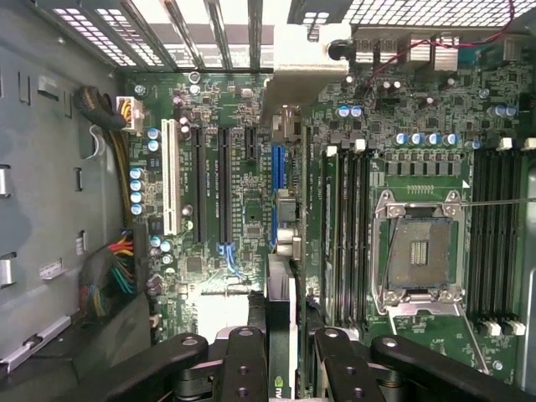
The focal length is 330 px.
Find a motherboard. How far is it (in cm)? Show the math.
Position in the image: (389, 161)
Edge pixels: (131, 198), (522, 218)
Apparent size = sqrt((522 - 131)**2 + (218 - 198)**2) = 392 px
True size ~ 31.1 cm
Distance = focal length * true size / apparent size = 330 * 31.1 / 392 = 26.2 cm
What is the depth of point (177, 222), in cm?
24.8
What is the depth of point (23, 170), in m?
0.150
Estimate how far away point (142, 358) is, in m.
0.090
